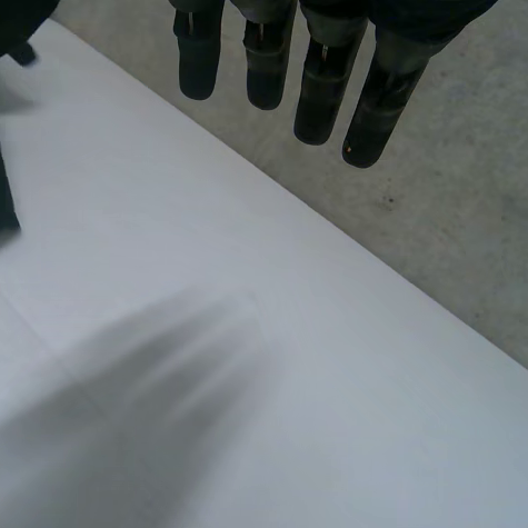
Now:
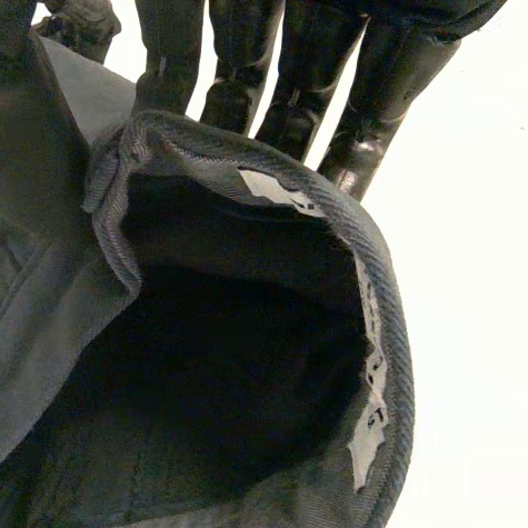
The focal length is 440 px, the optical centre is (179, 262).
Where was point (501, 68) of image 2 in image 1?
out of view
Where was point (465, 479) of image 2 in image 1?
out of view
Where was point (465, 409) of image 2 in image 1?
out of view
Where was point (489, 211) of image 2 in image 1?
out of view
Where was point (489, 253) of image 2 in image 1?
out of view
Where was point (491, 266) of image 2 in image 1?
out of view
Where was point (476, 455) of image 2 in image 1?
out of view
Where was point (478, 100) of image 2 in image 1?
out of view
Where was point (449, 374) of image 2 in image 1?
out of view
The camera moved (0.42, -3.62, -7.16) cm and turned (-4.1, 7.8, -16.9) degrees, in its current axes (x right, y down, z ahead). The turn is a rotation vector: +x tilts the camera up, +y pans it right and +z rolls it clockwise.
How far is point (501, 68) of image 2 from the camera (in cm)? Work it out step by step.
In image 1: out of view, so can't triangulate
Depth by eye ~ 58.1 cm
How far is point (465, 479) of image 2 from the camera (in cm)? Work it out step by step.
In image 1: out of view, so can't triangulate
Depth by eye ~ 66.5 cm
